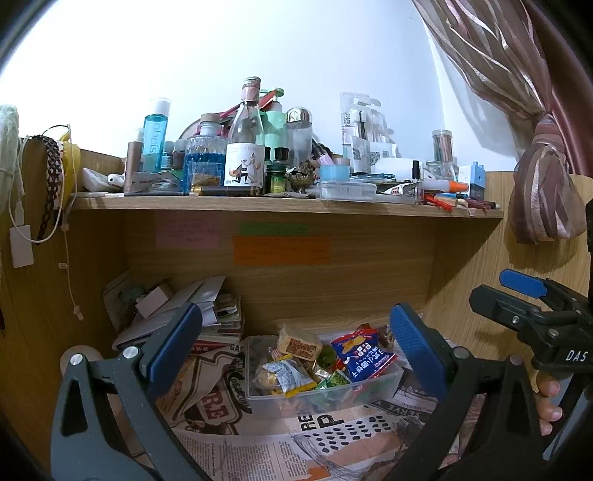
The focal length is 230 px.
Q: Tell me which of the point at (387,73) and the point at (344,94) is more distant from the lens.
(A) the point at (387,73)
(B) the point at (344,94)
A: A
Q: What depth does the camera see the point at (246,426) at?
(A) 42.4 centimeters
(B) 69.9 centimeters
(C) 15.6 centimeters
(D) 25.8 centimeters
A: D
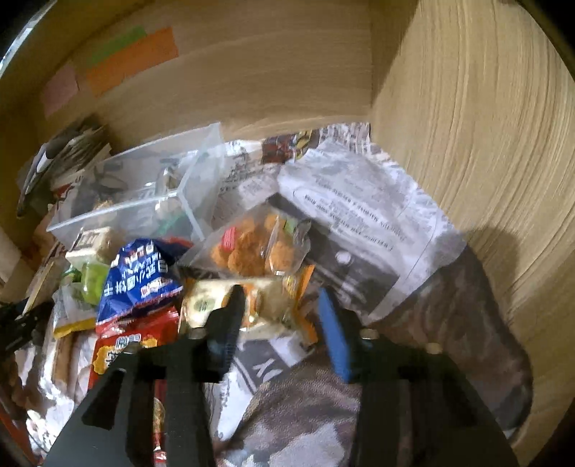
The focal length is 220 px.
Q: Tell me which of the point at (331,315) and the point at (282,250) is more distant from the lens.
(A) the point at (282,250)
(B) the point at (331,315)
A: A
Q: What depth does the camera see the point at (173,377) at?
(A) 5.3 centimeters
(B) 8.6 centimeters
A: A
